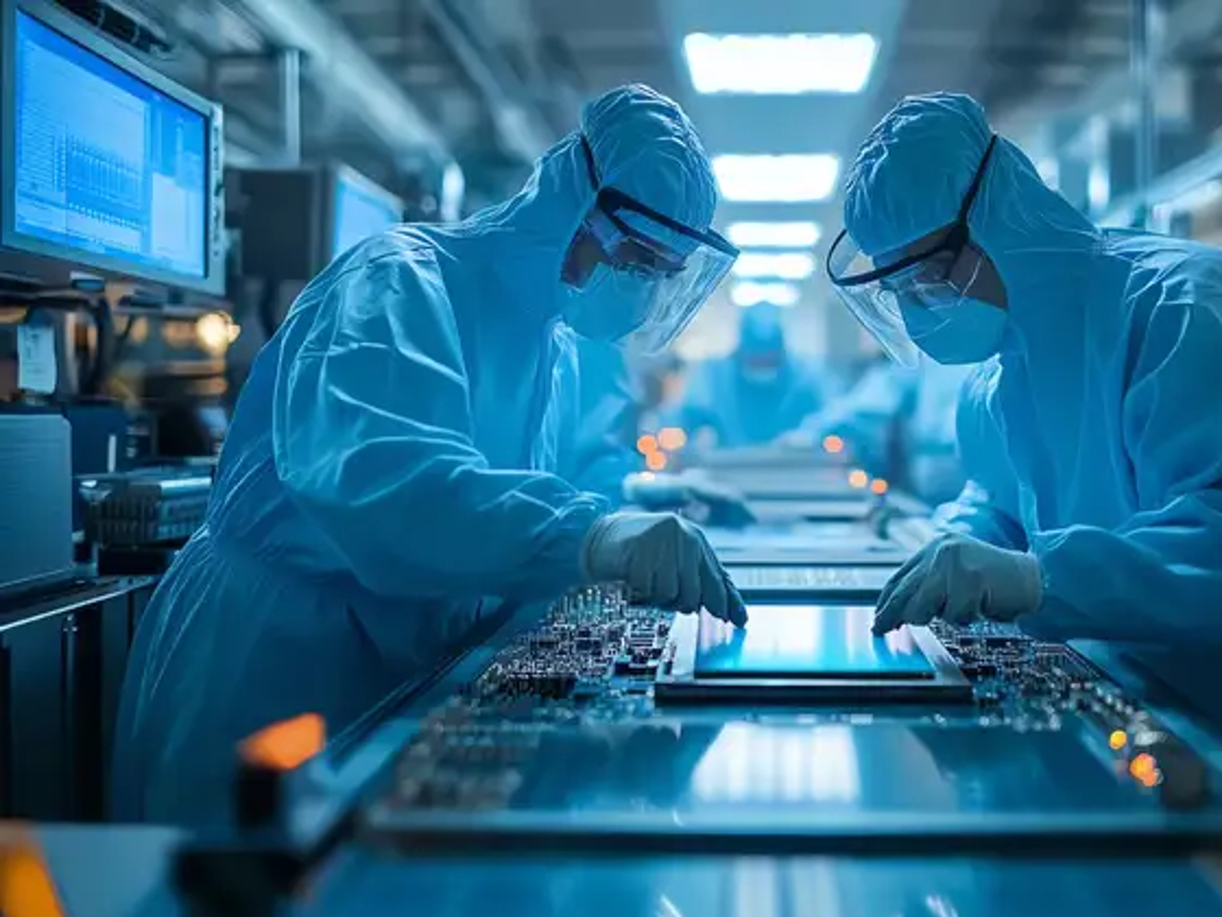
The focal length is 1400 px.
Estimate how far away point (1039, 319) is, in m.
1.592
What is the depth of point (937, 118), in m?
1.614
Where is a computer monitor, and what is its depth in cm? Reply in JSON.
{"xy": [304, 217], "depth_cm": 259.4}
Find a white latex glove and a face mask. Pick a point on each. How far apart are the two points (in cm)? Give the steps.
White latex glove: at (959, 586), depth ≈ 132.2 cm
Face mask: at (959, 332), depth ≈ 171.6 cm
Difference across the image ≈ 28.4 cm
Depth difference = 171.6 - 132.2 = 39.4 cm
Distance = √(difference across the image² + depth difference²) = √(28.4² + 39.4²) = 48.6 cm
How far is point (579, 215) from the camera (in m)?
1.582
